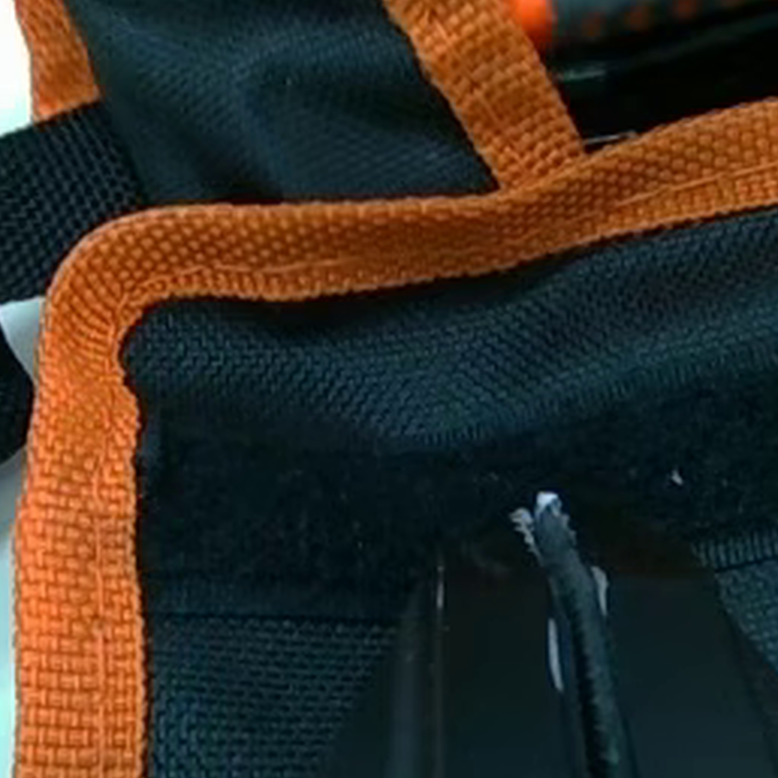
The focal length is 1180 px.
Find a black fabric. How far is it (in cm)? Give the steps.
Pixel: (248, 49)
Endpoints: (126, 143), (383, 9)
Span in the image = sqrt((383 - 126)^2 + (143 - 9)^2) = 290 px
Actual span ≈ 2.7 cm
Depth = focal length * actual span / span in the image = 1180 * 2.7 / 290 = 11.0 cm
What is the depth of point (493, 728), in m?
0.068
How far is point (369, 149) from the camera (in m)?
0.105
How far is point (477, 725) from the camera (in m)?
0.068
